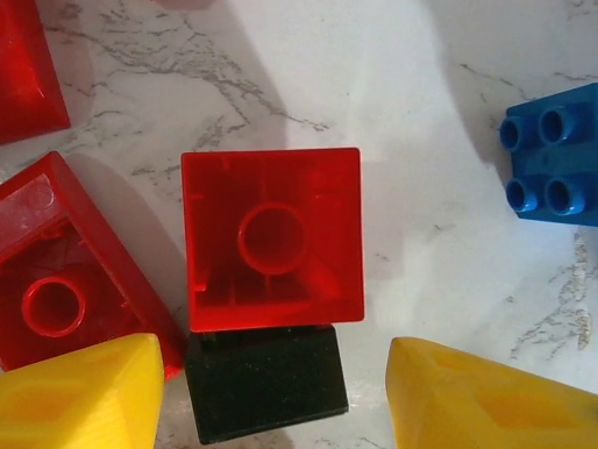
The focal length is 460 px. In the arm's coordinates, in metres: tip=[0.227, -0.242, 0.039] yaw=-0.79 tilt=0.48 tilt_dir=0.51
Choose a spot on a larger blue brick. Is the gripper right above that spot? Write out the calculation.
Larger blue brick: pixel (572, 142)
Going straight down, the gripper lands at: (275, 358)
Offset right in the image ≈ 0.068 m
Offset up in the image ≈ 0.046 m
Image right, in the arm's axes = (cos(yaw), sin(yaw)) = (cos(-0.79), sin(-0.79)) = (0.704, -0.710)
Image up, in the arm's axes = (-sin(yaw), cos(yaw)) = (0.710, 0.704)
Move = offset right × image right + offset up × image up = 0.068 × (0.704, -0.710) + 0.046 × (0.710, 0.704) = (0.081, -0.016) m
New position = tip + move = (0.227, -0.242) + (0.081, -0.016) = (0.308, -0.258) m
Length of the move = √(0.081² + (-0.016)²) = 0.083 m
Lined up (within 0.02 m)? 0.083 ≥ 0.02, so no
